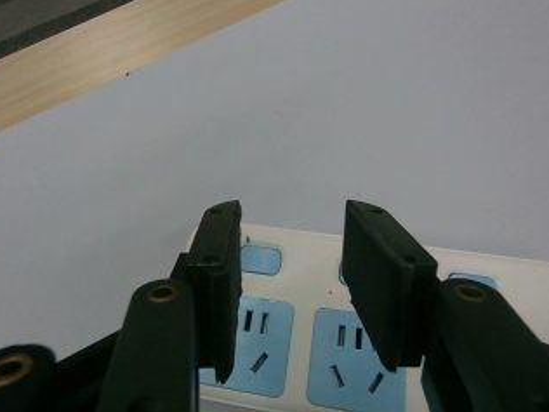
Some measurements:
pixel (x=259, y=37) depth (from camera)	25.5cm.
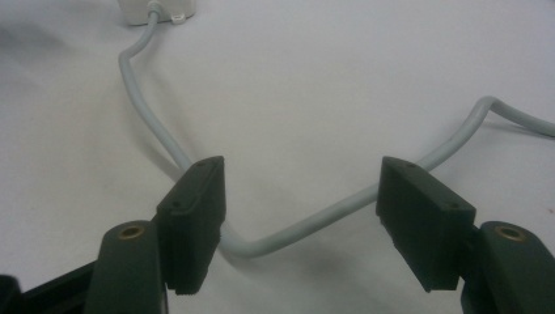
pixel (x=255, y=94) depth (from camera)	21.1cm.
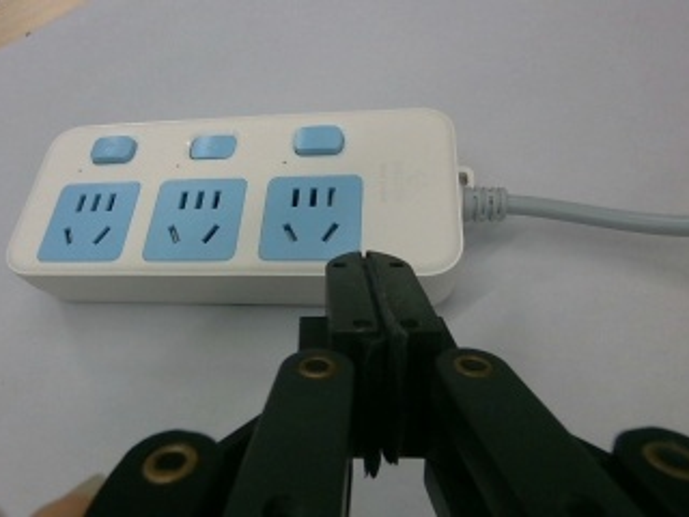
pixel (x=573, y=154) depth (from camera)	19.8cm.
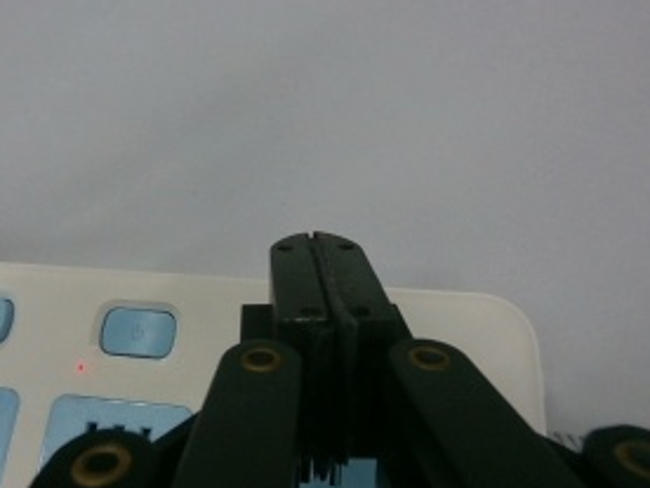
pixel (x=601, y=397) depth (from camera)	14.4cm.
